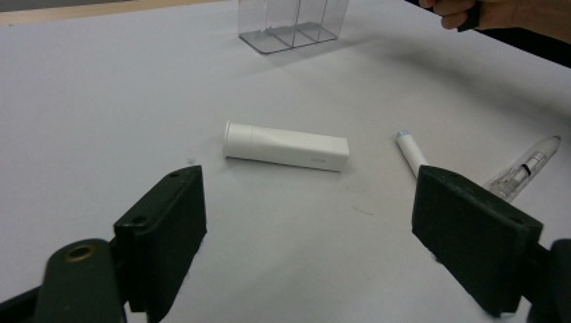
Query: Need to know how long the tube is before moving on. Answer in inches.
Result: 3.4 inches
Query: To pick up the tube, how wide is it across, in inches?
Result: 1.0 inches
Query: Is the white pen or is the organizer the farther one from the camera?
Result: the organizer
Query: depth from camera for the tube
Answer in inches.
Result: 8.0 inches
